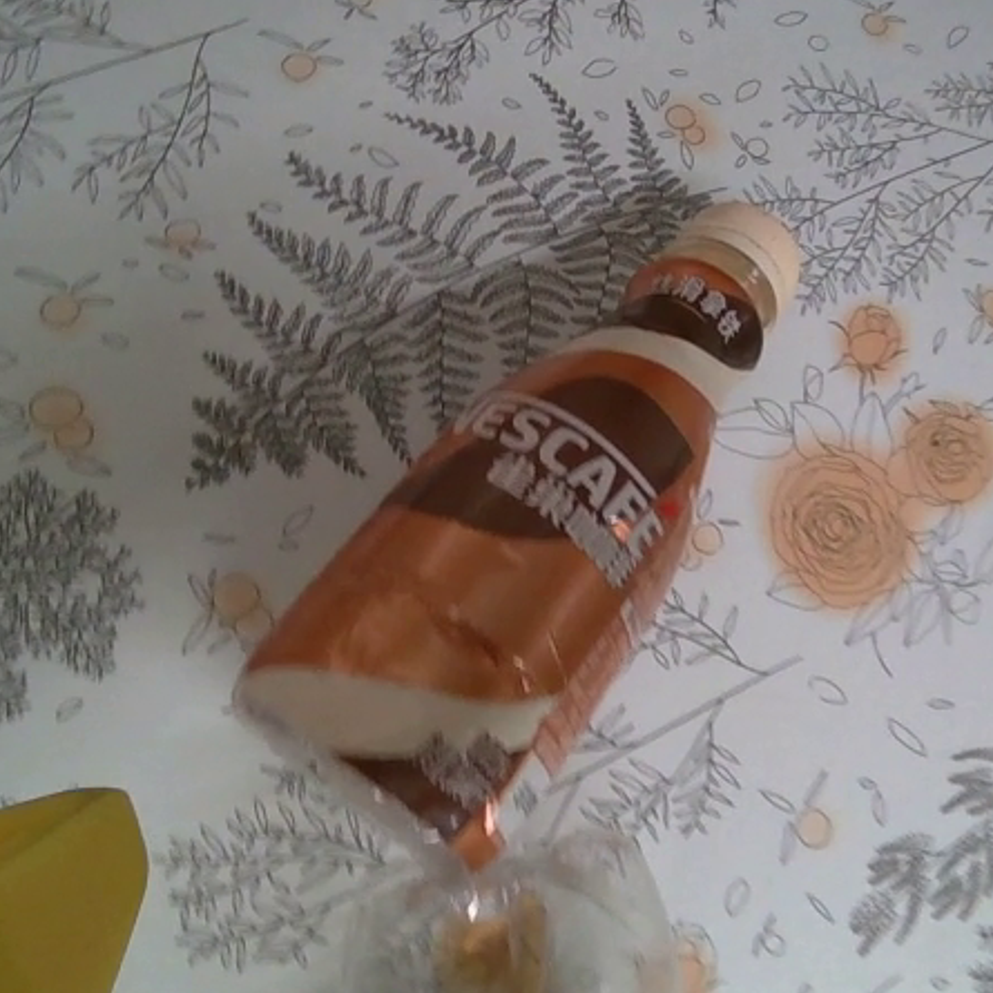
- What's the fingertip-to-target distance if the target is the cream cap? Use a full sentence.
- The straight-line distance between the gripper tips and the cream cap is 15.4 cm.
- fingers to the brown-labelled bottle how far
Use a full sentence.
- Measured at the fingertips, my distance to the brown-labelled bottle is 6.4 cm.
